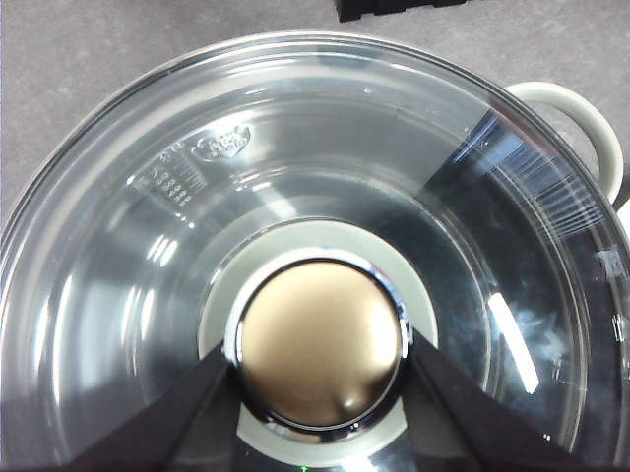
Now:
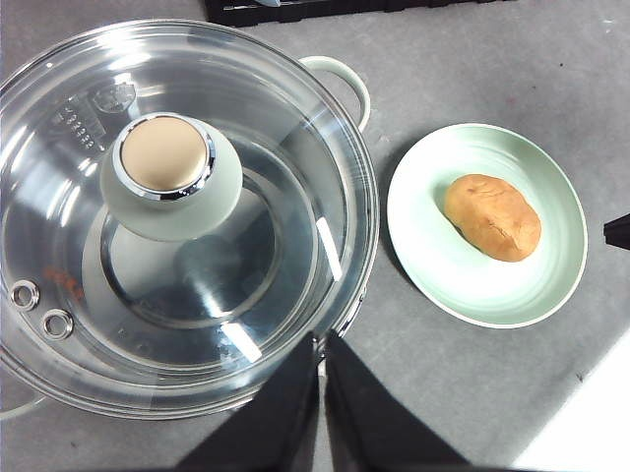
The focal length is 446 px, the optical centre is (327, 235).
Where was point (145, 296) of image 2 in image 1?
hidden
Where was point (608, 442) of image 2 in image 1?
out of view
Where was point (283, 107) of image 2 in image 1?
[475, 166]
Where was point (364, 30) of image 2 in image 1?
[554, 16]
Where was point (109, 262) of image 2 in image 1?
hidden
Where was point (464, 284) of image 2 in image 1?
out of view
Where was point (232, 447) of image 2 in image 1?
on the gripper
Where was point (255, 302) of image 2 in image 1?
hidden
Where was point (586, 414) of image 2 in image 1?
out of view
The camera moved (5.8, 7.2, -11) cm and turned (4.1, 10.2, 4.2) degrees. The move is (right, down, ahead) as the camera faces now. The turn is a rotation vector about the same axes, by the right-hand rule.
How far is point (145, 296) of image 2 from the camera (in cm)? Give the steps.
Match in image 1: hidden, so can't triangulate
Estimated depth ~ 33.9 cm
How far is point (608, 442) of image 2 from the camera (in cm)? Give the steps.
Match in image 1: out of view, so can't triangulate
Estimated depth ~ 41.3 cm
